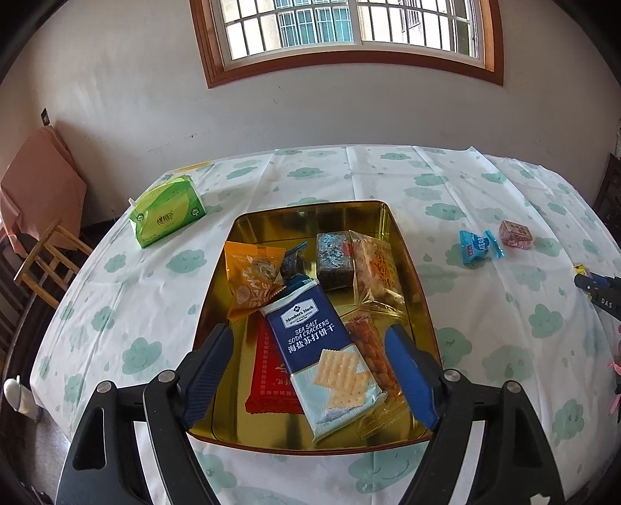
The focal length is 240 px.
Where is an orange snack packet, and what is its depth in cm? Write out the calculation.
Position in the image: (253, 267)
Opposite edges: (247, 315), (255, 244)
Span in the image = sqrt((255 - 247)^2 + (315 - 244)^2) = 71 px
Real span ≈ 6.7 cm
Depth = focal length * real span / span in the image = 240 * 6.7 / 71 = 22.6 cm
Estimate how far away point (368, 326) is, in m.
0.182
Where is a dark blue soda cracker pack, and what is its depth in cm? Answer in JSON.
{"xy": [305, 323], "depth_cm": 18.1}
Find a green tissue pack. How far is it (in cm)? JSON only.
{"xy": [169, 206], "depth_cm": 34.0}
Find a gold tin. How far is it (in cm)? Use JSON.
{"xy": [227, 425], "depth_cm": 15.8}
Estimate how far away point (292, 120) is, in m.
1.042
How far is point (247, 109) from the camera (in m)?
1.010
